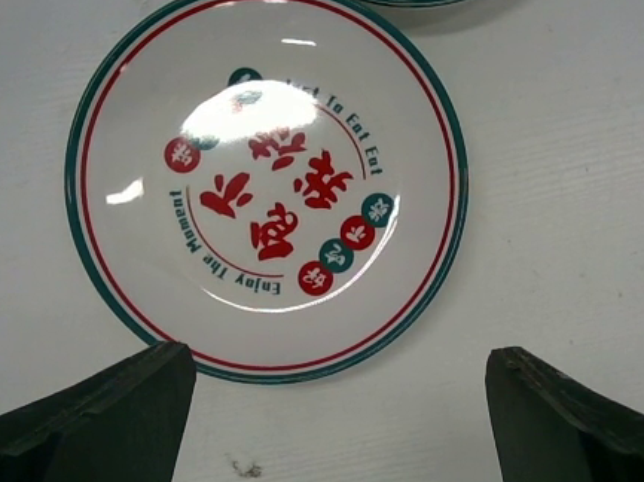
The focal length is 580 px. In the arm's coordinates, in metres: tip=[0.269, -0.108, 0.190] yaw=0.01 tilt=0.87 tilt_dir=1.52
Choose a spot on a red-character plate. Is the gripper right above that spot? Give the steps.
Red-character plate: at (266, 158)
Going straight down, the gripper lands at: (328, 318)
Gap right in the picture ≈ -0.032 m
Gap up in the picture ≈ 0.083 m
Picture right, in the arm's axes = (cos(yaw), sin(yaw)) = (cos(0.01), sin(0.01)) = (1.000, 0.010)
Picture up, in the arm's axes = (-sin(yaw), cos(yaw)) = (-0.010, 1.000)
Move = gap right × picture right + gap up × picture up = -0.032 × (1.000, 0.010) + 0.083 × (-0.010, 1.000) = (-0.033, 0.083) m
New position = tip + move = (0.269, -0.108) + (-0.033, 0.083) = (0.236, -0.025) m
Distance to move = √((-0.033)² + 0.083²) = 0.089 m
Lined up (within 0.02 m)? 0.089 ≥ 0.02, so no
